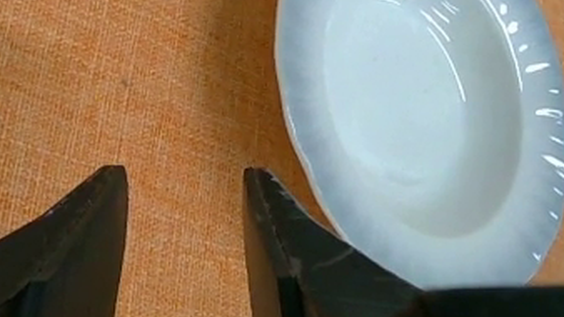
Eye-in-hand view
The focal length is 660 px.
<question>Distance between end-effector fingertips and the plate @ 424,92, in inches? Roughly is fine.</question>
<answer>about 7 in</answer>
